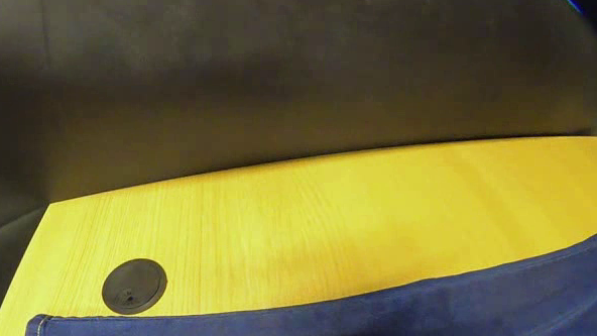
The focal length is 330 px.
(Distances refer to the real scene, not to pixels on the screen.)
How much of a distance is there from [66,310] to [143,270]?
0.297 ft

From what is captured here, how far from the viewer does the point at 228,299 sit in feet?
0.751

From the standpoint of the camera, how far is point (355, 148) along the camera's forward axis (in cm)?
36.3

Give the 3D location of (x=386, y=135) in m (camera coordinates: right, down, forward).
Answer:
(0.100, -0.043, 0.353)

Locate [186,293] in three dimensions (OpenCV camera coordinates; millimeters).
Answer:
(-89, 117, 234)

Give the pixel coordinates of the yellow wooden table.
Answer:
(341, 203)

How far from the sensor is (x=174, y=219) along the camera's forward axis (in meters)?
0.308

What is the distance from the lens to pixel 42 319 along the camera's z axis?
0.619ft

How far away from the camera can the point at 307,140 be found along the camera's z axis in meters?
0.337

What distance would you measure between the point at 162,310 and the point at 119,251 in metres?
0.099

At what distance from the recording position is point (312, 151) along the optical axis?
35.3cm

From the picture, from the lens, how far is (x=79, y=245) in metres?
0.282

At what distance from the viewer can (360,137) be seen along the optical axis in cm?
34.8

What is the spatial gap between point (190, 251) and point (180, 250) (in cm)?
1.1
